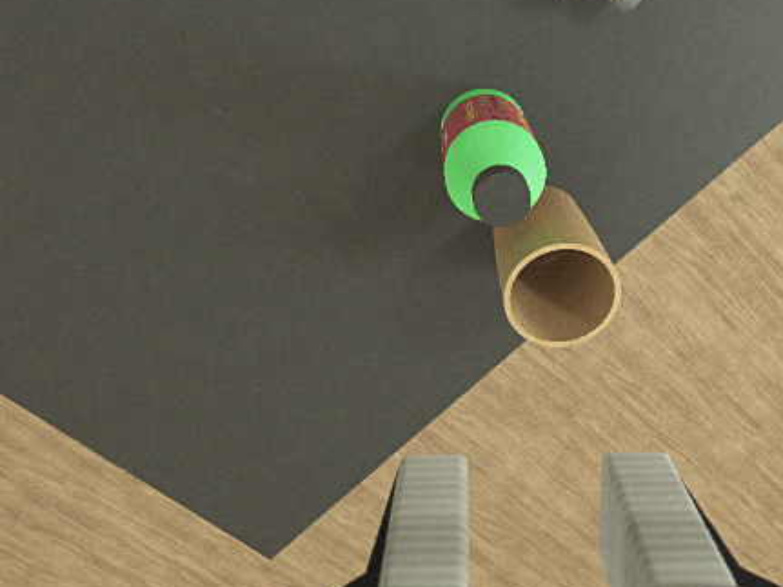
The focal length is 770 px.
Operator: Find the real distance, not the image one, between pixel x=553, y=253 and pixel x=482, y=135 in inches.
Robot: 6.0 inches
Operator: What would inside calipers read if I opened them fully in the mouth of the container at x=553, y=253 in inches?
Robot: 2.4 inches
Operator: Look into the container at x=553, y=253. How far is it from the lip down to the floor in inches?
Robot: 3.8 inches
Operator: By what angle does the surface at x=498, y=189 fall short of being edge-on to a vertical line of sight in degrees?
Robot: 90 degrees
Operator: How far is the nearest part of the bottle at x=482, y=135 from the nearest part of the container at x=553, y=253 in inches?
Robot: 0.7 inches
